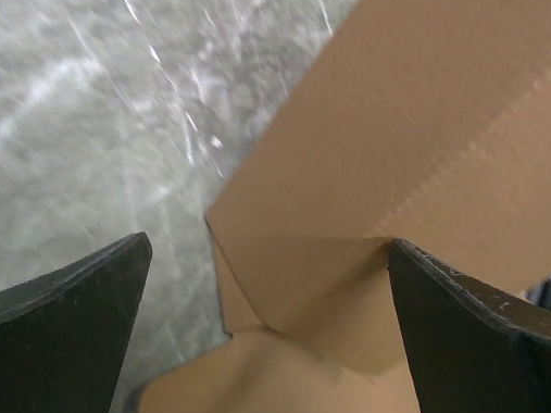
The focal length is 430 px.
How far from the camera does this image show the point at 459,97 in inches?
5.02

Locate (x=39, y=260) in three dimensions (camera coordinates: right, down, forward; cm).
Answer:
(-8.6, 2.0, 15.7)

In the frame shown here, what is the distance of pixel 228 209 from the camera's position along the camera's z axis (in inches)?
7.87

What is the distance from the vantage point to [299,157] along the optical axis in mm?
170

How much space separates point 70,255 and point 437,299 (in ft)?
0.44

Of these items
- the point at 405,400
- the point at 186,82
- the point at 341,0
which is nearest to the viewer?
the point at 186,82

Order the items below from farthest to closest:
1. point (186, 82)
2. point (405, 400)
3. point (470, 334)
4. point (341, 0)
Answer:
point (341, 0) > point (405, 400) > point (186, 82) > point (470, 334)

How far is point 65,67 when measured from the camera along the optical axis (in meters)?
0.19

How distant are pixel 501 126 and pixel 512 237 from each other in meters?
0.05

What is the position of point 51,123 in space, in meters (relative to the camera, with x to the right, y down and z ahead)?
(-0.093, -0.034, 0.176)

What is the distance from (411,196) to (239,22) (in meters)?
0.20

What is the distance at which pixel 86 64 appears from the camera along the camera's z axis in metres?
0.20

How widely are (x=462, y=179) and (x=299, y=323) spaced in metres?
0.09

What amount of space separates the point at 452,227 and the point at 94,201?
0.14 meters

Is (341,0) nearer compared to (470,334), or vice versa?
(470,334)

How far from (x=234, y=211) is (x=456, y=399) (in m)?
0.13

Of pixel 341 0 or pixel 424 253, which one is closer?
pixel 424 253

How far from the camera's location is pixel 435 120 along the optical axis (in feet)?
0.43

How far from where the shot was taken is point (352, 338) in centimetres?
18.8

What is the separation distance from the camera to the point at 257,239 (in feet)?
0.61

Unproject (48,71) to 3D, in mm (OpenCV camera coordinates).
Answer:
(-98, -58, 182)

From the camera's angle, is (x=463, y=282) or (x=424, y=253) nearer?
(x=463, y=282)

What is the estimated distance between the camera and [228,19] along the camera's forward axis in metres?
0.27
